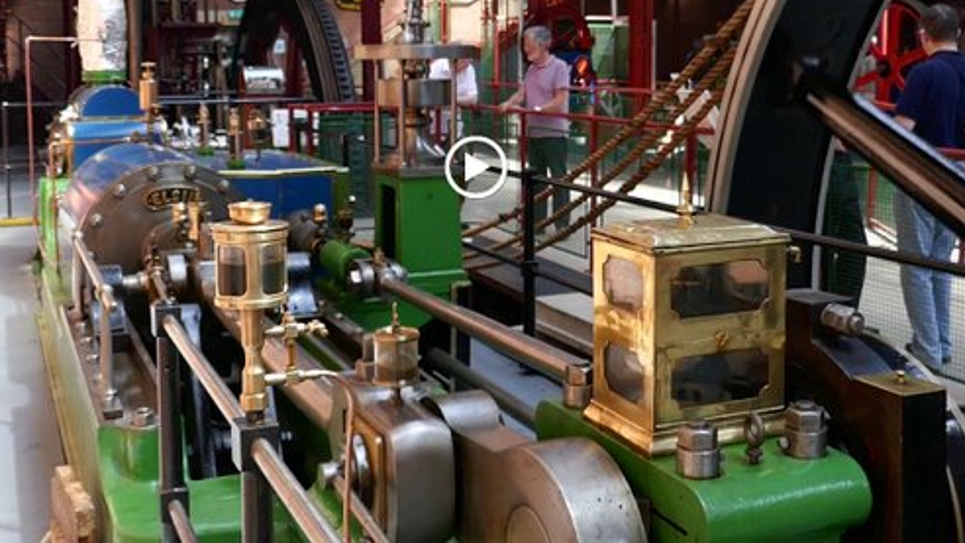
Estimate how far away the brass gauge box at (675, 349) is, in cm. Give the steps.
Opposite edges: (664, 217), (664, 454)
True size ≈ 26.9 cm
Size in the image = 454 - 217 = 237 px
Focal length ≈ 1060 px
Depth = focal length × true size / size in the image = 1060 × 26.9 / 237 = 120.3 cm
